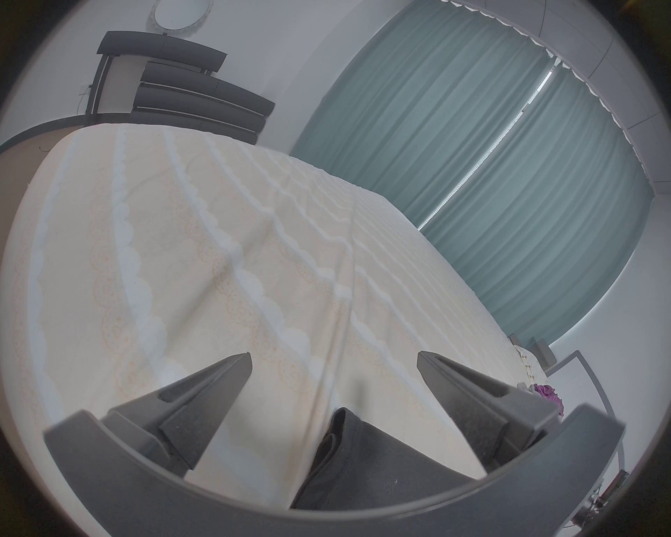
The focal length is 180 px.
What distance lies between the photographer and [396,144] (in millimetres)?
1297

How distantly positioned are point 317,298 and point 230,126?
189.3 cm

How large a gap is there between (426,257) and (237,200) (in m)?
0.649

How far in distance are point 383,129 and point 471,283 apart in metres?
1.498

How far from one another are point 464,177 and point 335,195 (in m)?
1.295

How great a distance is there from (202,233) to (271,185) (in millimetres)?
177

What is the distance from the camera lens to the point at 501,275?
1.117 meters

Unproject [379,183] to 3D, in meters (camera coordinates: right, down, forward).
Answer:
(0.382, -0.731, 1.452)

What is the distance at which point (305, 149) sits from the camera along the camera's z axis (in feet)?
5.704

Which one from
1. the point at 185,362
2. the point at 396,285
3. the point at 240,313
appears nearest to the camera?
the point at 185,362

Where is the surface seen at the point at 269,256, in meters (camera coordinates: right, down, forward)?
(-0.062, -0.012, 0.167)

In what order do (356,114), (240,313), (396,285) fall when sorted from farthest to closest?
1. (356,114)
2. (396,285)
3. (240,313)

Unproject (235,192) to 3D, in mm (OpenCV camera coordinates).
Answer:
(-128, -98, 205)

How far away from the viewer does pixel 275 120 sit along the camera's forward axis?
1.428 metres

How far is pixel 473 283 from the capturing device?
1245 mm

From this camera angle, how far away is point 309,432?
8.5 cm

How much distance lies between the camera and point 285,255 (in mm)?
181

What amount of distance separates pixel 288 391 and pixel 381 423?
0.266ft

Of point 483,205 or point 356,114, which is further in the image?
point 356,114

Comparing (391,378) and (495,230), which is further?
(495,230)

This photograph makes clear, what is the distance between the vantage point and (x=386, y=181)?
1.416 m

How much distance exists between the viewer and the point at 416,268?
0.428 m

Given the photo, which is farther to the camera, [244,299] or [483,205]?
[483,205]
